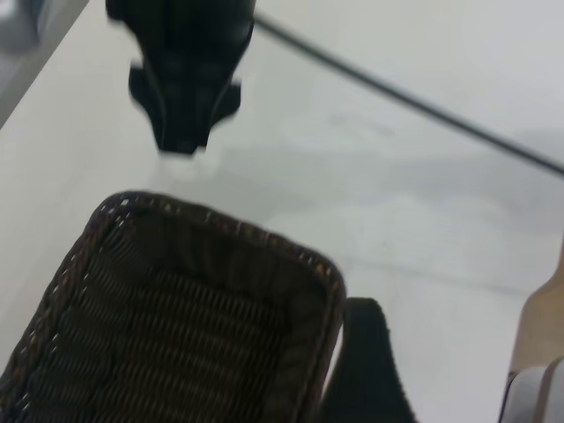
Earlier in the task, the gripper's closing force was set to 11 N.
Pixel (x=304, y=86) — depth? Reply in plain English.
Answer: The z-distance from the camera to pixel (x=304, y=86) is 0.604m.
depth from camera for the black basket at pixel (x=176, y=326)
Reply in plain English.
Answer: The black basket at pixel (x=176, y=326) sits 0.478m from the camera.
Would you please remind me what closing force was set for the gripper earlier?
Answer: 11 N
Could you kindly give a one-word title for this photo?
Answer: Basket
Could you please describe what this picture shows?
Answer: A dark, woven, empty-looking basket sits on a pale surface, with blurry dark shapes and a thin dark line above it and part of a tan object at the right edge.
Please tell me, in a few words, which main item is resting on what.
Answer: Dark basket on a pale surface
